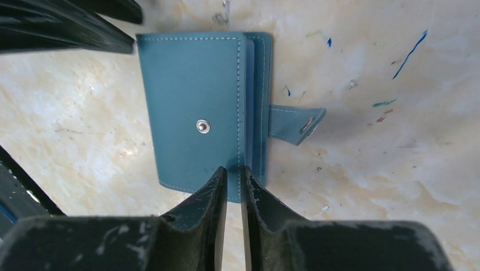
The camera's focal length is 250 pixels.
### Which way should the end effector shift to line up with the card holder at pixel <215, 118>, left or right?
Left.

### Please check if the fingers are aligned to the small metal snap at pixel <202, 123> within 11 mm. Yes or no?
No.

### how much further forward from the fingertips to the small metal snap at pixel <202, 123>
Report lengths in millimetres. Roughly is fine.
22 mm.

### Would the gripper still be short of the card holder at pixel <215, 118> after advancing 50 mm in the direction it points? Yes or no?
No.

